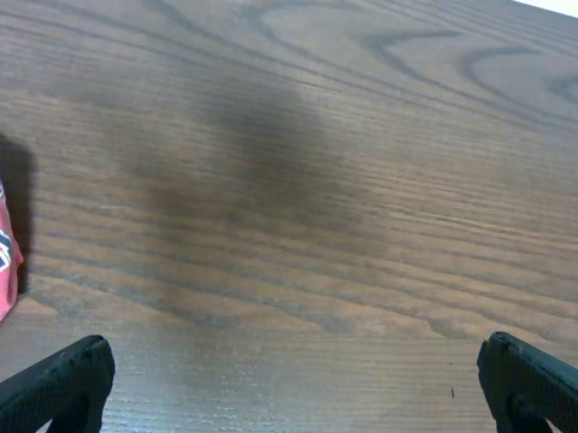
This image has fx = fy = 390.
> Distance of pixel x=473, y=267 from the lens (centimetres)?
29.8 cm or so.
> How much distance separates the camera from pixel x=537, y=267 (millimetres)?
The camera is 311 mm from pixel x=537, y=267.
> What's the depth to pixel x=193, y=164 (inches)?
About 10.8 in from the camera.
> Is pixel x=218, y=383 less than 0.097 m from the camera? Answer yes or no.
no
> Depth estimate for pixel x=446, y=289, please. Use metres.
Around 0.288 m.
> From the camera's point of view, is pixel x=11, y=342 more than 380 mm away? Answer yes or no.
no
